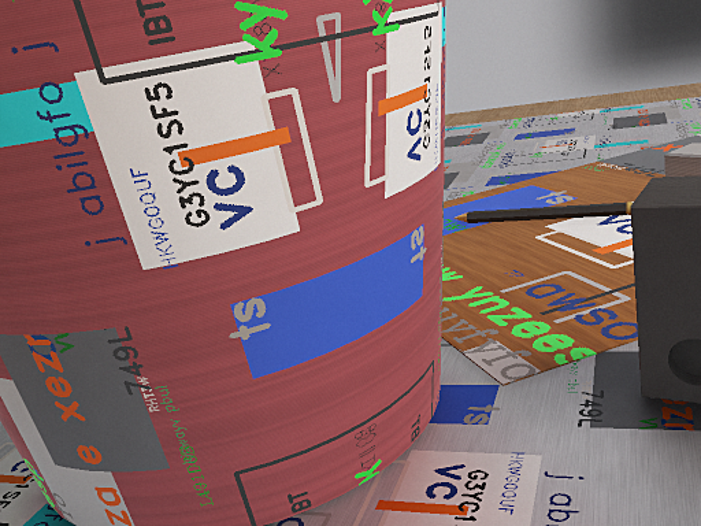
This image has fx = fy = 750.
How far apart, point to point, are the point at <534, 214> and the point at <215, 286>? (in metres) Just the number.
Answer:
0.323
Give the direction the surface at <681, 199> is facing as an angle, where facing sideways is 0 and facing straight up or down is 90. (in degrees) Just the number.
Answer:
89
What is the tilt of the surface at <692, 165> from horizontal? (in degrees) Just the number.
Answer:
90
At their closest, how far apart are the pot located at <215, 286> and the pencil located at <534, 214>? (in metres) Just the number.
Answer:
0.155
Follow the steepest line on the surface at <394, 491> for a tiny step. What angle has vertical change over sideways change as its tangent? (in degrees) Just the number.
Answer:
0
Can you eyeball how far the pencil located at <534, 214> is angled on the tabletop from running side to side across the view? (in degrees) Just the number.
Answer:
22
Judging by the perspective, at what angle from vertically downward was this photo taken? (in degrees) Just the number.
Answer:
72
